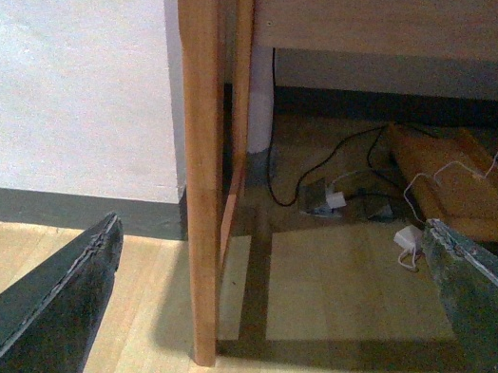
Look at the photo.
### Is the desk leg at (201, 145) positioned to the left or right of the gripper in this frame?
left

### What is the forward (approach-axis) distance from the jaw tips to the desk leg at (201, 145)? A rough figure will do. Say it as you would aloud.
two hundred seventy-six millimetres

